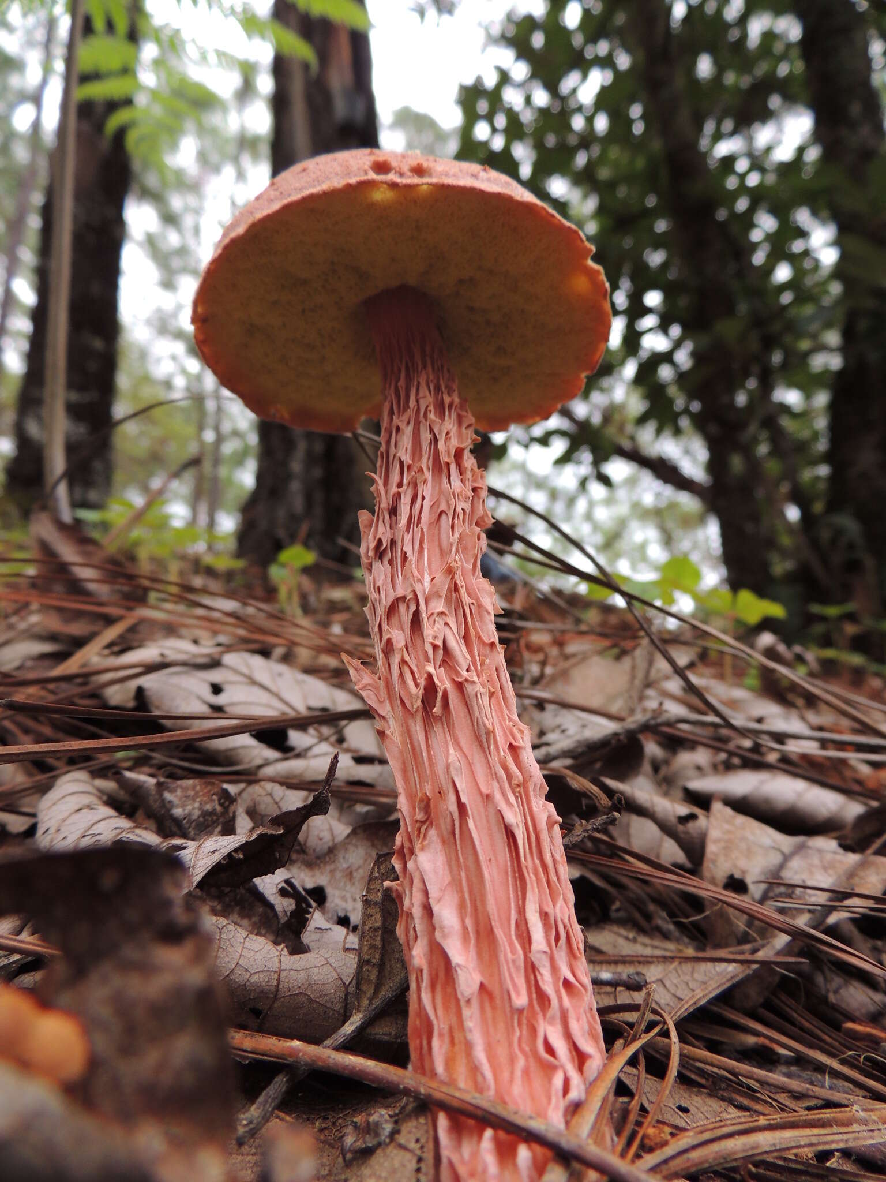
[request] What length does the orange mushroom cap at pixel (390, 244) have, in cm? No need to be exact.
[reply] Approximately 7 centimetres
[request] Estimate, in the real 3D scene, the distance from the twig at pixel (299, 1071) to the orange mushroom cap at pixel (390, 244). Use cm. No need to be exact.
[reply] Approximately 12 centimetres
